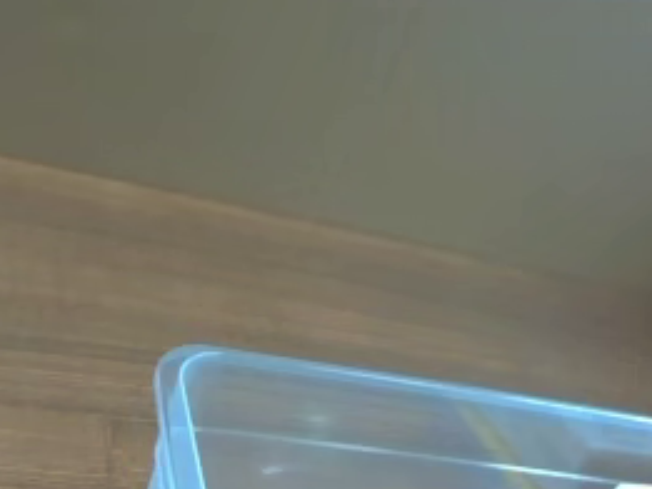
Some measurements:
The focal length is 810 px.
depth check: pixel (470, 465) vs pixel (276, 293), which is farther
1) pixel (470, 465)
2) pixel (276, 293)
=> 2
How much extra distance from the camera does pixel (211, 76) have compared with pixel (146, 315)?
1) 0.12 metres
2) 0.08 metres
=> 1
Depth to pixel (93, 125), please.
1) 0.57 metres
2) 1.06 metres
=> 1
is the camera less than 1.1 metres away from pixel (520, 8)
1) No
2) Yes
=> 2
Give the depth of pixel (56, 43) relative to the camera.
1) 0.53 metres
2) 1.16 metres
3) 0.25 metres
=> 1
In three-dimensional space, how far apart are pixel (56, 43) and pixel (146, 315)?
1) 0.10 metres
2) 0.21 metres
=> 2
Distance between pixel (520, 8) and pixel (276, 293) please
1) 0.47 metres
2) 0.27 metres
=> 2
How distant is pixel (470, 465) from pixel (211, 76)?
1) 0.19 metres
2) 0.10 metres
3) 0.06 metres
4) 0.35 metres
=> 4
